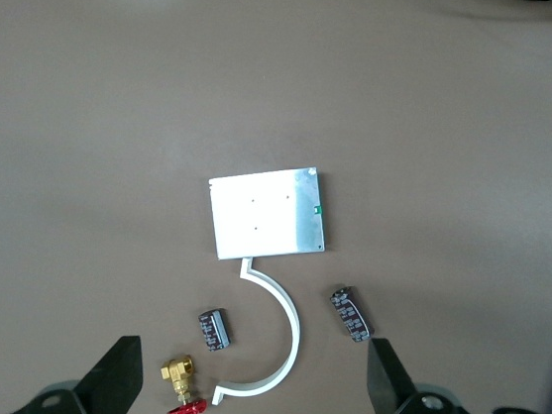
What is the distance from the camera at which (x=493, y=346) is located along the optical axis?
45.7 cm

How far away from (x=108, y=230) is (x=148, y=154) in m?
0.12

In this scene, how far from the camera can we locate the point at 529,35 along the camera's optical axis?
0.44 meters

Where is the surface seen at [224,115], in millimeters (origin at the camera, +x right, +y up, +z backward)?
(-66, 118, -498)

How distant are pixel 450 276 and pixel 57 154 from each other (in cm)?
54.5

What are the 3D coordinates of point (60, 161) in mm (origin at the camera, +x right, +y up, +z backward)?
(-299, 63, -534)

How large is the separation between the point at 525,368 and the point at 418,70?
0.38 metres

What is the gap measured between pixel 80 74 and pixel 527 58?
0.56 metres

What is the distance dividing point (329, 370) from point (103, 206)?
374 mm

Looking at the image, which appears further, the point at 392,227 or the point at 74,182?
the point at 74,182

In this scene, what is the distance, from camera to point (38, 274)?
0.55m

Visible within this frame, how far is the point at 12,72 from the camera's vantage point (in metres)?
0.54

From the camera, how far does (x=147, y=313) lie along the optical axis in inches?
20.58

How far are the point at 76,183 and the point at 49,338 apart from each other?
0.745 feet

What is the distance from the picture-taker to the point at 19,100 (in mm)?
541

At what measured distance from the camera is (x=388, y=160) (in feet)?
1.54

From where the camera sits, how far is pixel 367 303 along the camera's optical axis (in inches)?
18.85

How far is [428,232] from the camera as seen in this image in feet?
1.52

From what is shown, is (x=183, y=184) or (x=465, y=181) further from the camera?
(x=183, y=184)

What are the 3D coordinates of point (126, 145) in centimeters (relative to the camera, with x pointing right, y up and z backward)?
(-20.2, 8.3, -51.9)
